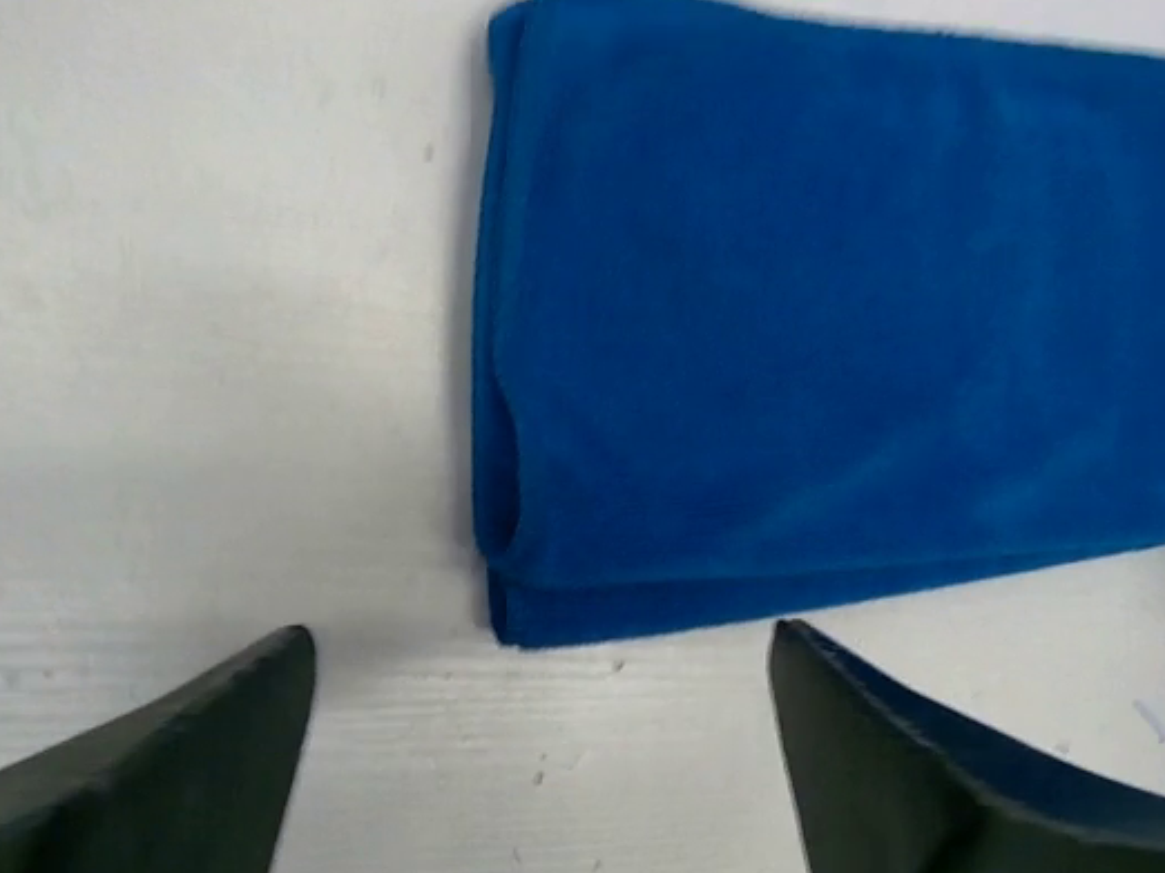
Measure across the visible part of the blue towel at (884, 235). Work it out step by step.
Actual size ≈ 16.5 cm
Opposite edges: (872, 595), (892, 31)
Size in pixels = √((892 - 872)² + (595 - 31)²) = 564 px
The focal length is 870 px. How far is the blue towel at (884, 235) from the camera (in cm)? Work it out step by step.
Distance = focal length · actual size / size in pixels = 870 · 16.5 / 564 = 25.5 cm
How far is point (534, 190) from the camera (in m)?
0.212
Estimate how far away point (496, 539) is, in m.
0.211
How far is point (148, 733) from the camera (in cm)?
9.6
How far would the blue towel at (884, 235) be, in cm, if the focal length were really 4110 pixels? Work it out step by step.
Distance = focal length · actual size / size in pixels = 4110 · 16.5 / 564 = 120.2 cm
